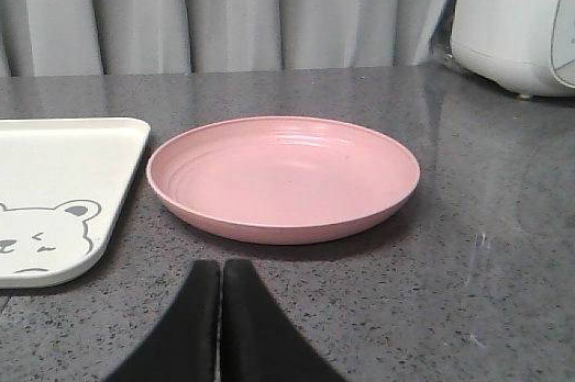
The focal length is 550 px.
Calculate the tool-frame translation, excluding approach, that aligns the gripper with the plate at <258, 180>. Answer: right by 32 mm and down by 94 mm
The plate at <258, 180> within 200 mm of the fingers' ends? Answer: no
